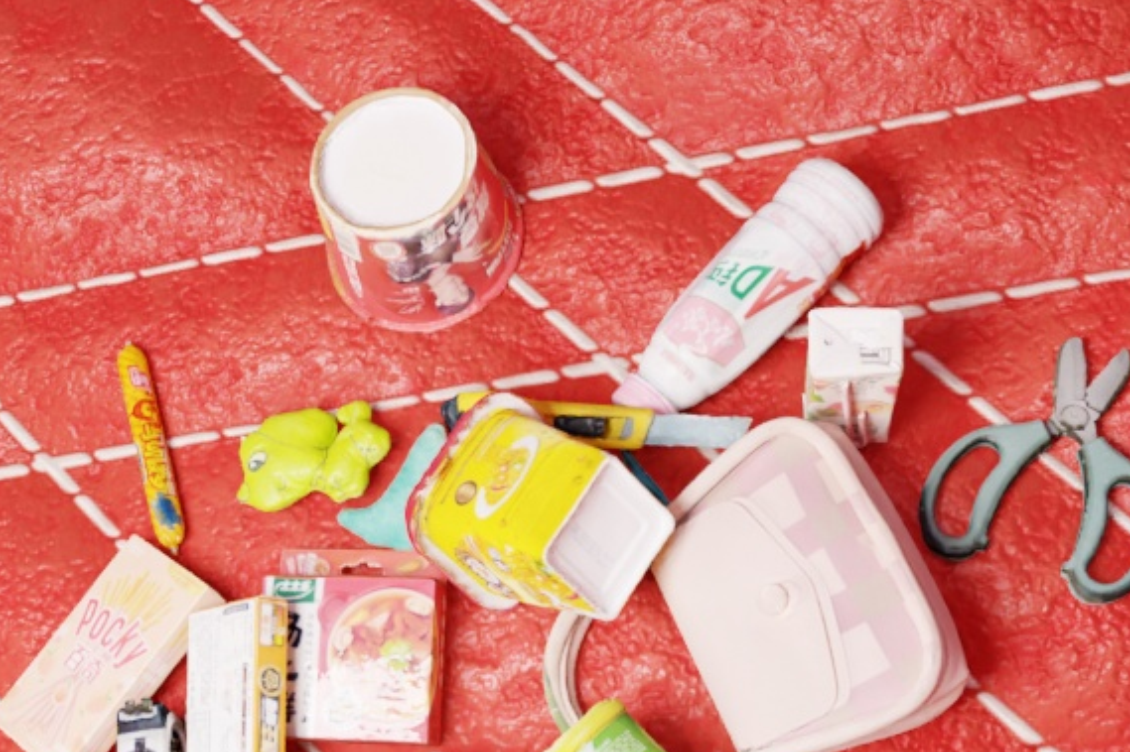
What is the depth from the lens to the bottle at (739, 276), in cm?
114.5
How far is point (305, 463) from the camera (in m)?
1.19
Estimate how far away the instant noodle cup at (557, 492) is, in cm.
109.0
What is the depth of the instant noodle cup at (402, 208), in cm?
119.4
